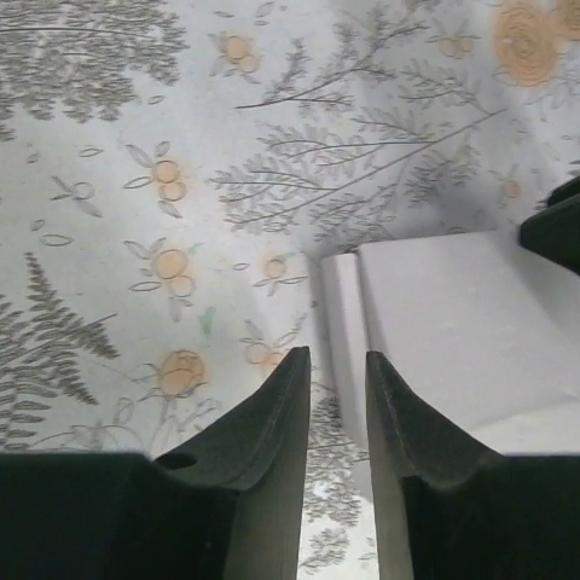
The white cardboard paper box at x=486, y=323 on the left side of the tool? Yes or no? Answer: no
How deep is the white cardboard paper box relative to the fingertips, in the gripper's pointing direction? Answer: ~5.0 cm
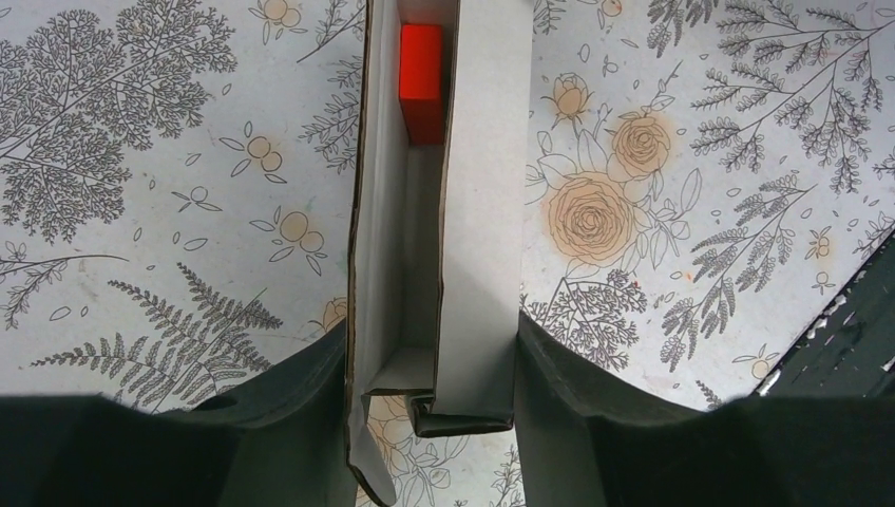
The paper box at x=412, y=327 on the left side of the tool? Yes or no? Answer: yes
How deep is the paper box relative to the fingertips, in the gripper's pointing direction? Answer: ~0.8 cm
